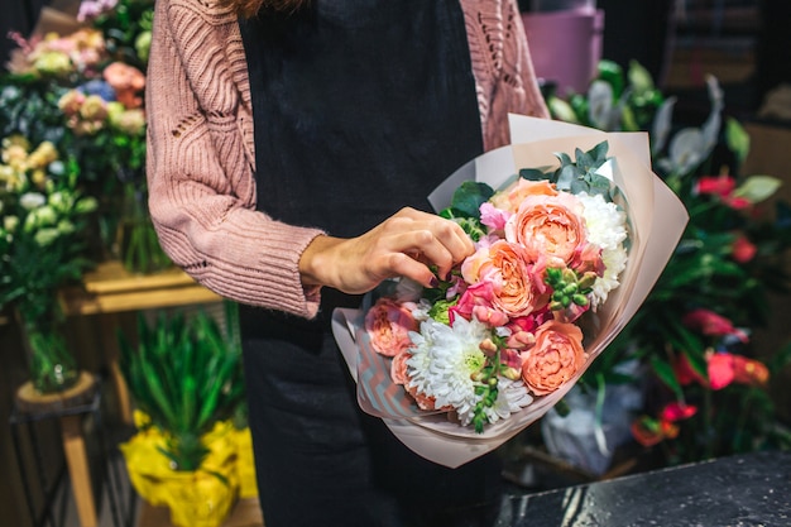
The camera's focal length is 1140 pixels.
[INFO] point [283, 39]/the bouquet near [530, 290] farther from lens: point [283, 39]
[INFO] point [310, 158] depth from viewpoint: 1.37 meters
[INFO] measured depth of point [634, 140]: 1.15 meters
[INFO] the bouquet near [530, 290]–point [634, 140] distance: 0.19 meters
[INFO] sensor-to-point [326, 354] distance: 1.40 meters
[INFO] 3D dist point [283, 39] to point [310, 158]: 0.14 meters
